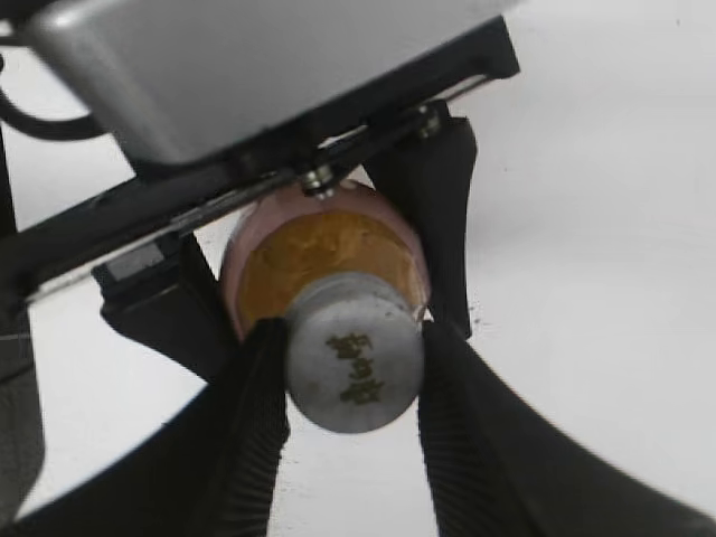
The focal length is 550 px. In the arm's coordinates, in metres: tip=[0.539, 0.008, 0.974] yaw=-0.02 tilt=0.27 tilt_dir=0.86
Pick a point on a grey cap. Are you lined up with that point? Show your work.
Grey cap: at (354, 368)
Going straight down, the gripper lands at: (355, 362)
Offset right in the image ≈ -0.004 m
Offset up in the image ≈ 0.008 m
Image right, in the arm's axes = (cos(yaw), sin(yaw)) = (cos(-0.02), sin(-0.02)) = (1.000, -0.020)
Image up, in the arm's axes = (-sin(yaw), cos(yaw)) = (0.020, 1.000)
Move = offset right * image right + offset up * image up = -0.004 * (1.000, -0.020) + 0.008 * (0.020, 1.000) = (-0.004, 0.008) m
Target = tip + move = (0.539, 0.008) + (-0.004, 0.008) = (0.535, 0.016) m
Length of the move = sqrt((-0.004)^2 + 0.008^2) = 0.009 m
Lined up (within 0.02 m)? 0.009 < 0.02, so yes
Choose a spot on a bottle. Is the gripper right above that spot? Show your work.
Bottle: at (333, 265)
Going straight down, the gripper lands at: (355, 362)
Offset right in the image ≈ -0.003 m
Offset up in the image ≈ 0.020 m
Image right, in the arm's axes = (cos(yaw), sin(yaw)) = (cos(-0.02), sin(-0.02)) = (1.000, -0.020)
Image up, in the arm's axes = (-sin(yaw), cos(yaw)) = (0.020, 1.000)
Move = offset right * image right + offset up * image up = -0.003 * (1.000, -0.020) + 0.020 * (0.020, 1.000) = (-0.003, 0.020) m
Target = tip + move = (0.539, 0.008) + (-0.003, 0.020) = (0.536, 0.028) m
Length of the move = sqrt((-0.003)^2 + 0.020^2) = 0.02022 m
Lined up (within 0.02 m)? 0.02022 >= 0.02, so no
